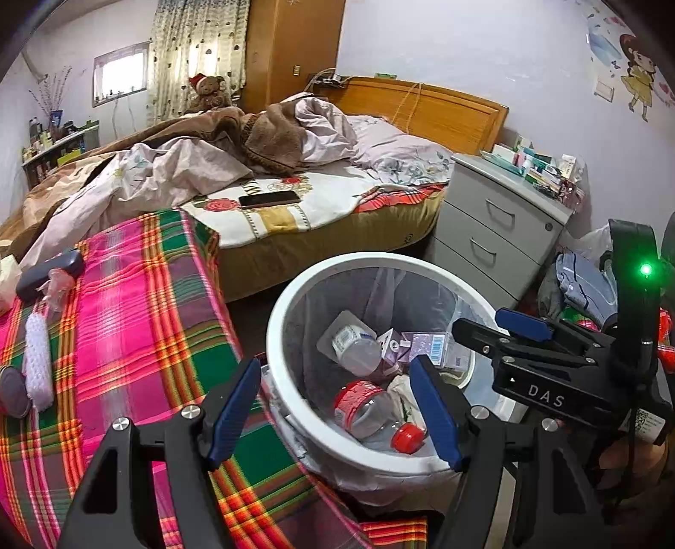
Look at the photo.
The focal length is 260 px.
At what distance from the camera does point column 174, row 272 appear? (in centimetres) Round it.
25 centimetres

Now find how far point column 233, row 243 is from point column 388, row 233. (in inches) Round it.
17 inches

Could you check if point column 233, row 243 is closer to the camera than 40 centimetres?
no

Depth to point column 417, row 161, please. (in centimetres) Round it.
88 centimetres

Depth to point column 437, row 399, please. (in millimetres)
80 millimetres

